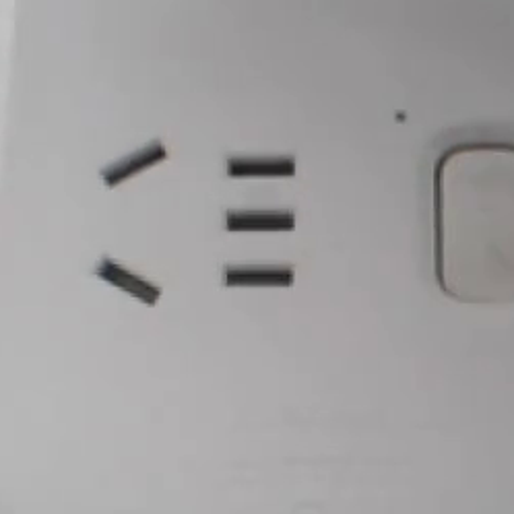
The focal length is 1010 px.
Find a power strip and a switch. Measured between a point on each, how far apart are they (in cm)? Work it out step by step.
Power strip: at (318, 451), depth: about 10.5 cm
Switch: at (488, 186), depth: about 11.1 cm
Difference across the image: about 3.4 cm
Depth difference = 11.1 - 10.5 = 0.6 cm
Distance = sqrt(difference across the image^2 + depth difference^2) = sqrt(3.4^2 + 0.6^2) = 3.5 cm
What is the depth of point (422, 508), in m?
0.103
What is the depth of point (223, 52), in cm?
11.7
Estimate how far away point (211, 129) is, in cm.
11.5
